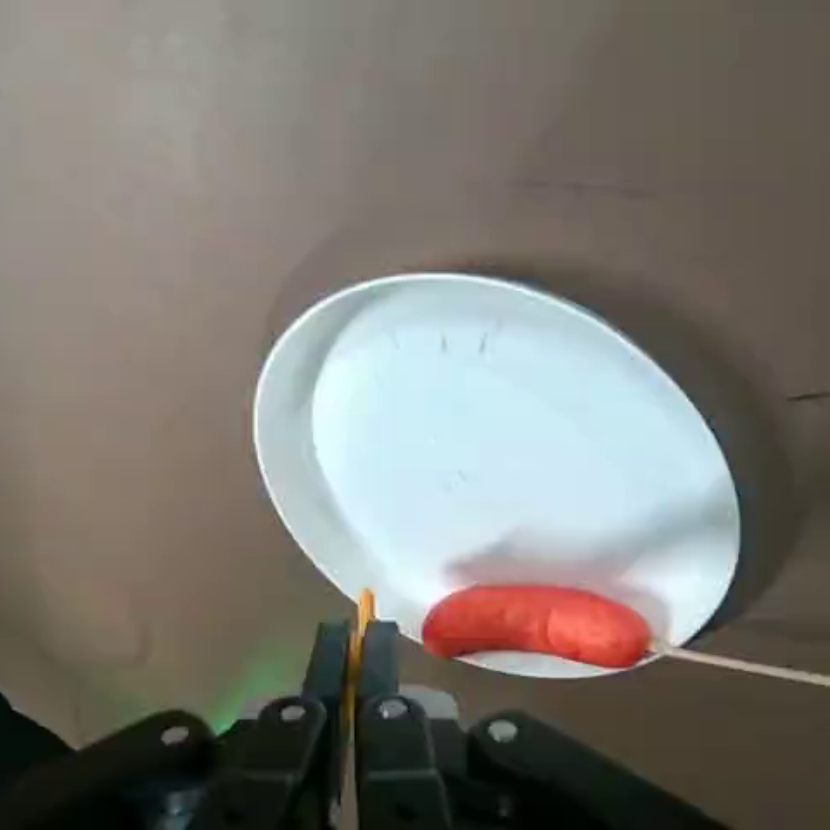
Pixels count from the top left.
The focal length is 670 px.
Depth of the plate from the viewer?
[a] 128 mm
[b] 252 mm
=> b
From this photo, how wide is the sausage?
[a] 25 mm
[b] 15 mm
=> a
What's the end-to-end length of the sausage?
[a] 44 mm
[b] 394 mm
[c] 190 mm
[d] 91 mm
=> d
